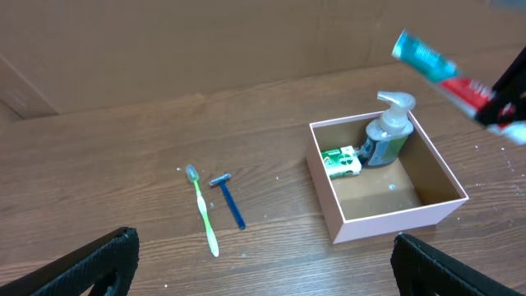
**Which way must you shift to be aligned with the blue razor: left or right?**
left

